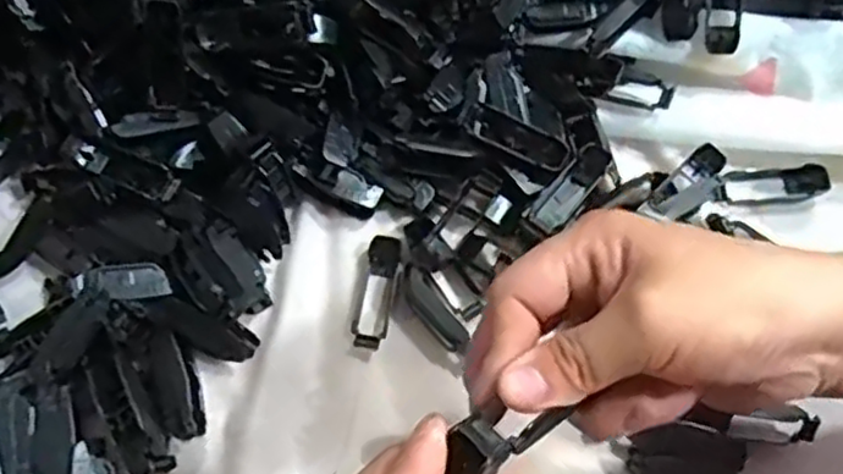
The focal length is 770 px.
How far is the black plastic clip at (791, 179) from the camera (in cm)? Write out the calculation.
Edges: (715, 192), (830, 180)
Actual span ≈ 5.9 cm
Span in the image = sqrt((830 - 715)^2 + (192 - 180)^2) = 116 px
Depth = focal length * actual span / span in the image = 770 * 5.9 / 116 = 39.2 cm
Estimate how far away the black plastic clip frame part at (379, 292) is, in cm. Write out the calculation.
Edges: (389, 236), (365, 348)
Actual span ≈ 5.6 cm
Span in the image = sqrt((389 - 365)^2 + (348 - 236)^2) = 115 px
Depth = focal length * actual span / span in the image = 770 * 5.6 / 115 = 37.5 cm
